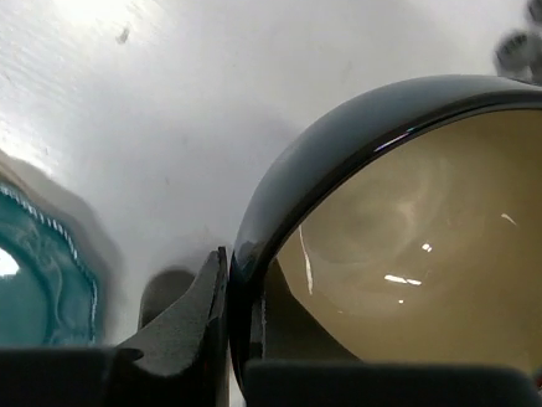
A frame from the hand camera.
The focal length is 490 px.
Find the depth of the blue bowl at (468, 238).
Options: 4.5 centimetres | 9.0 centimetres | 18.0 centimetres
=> 18.0 centimetres
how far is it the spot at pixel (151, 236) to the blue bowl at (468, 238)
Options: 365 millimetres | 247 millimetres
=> 247 millimetres
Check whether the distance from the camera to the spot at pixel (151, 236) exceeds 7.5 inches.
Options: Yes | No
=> Yes
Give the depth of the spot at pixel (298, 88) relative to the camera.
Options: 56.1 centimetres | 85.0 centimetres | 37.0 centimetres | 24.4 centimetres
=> 37.0 centimetres
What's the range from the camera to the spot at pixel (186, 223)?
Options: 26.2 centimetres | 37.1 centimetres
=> 37.1 centimetres
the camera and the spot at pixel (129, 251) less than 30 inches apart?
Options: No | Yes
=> Yes
